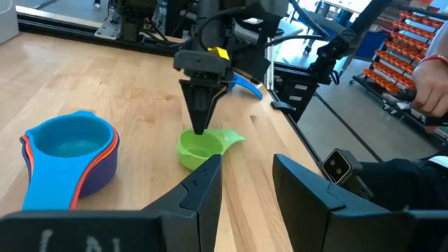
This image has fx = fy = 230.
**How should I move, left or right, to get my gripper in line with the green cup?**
Left

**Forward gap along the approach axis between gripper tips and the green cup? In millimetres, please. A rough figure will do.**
218 mm

